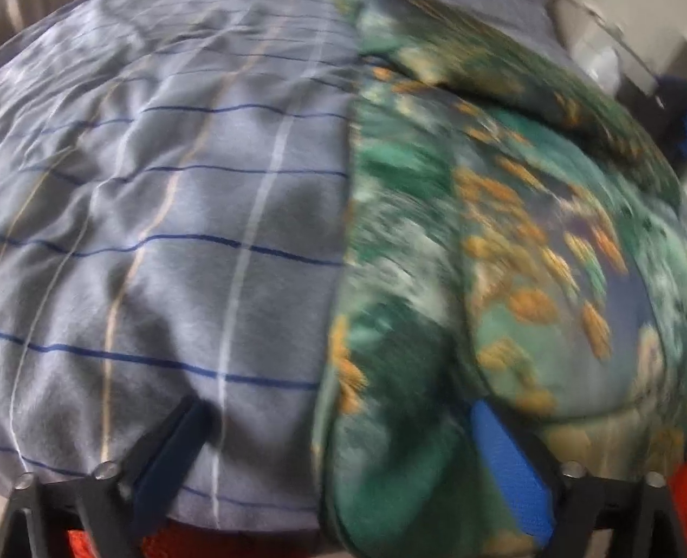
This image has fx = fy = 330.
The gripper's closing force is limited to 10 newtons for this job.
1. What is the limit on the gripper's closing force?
The closing force is limited to 10 newtons.
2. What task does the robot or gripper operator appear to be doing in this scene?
It seems to be handling or arranging bedding, perhaps folding or spreading a cover.
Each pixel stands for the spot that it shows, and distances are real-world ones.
3. distance from the spot at [442, 58] to the spot at [361, 117]?
103 millimetres
4. Is the grey checked duvet at [125, 245] less than 50 millimetres away from where the picture was taken? Reply YES or NO.
NO
5. How far is it from the grey checked duvet at [125, 245] over to the spot at [505, 343]?
155 millimetres
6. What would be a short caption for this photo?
Checked grey fabric beside green floral fabric
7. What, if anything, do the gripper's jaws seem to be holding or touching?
Possibly the fabric just below them; no clear grip is visible
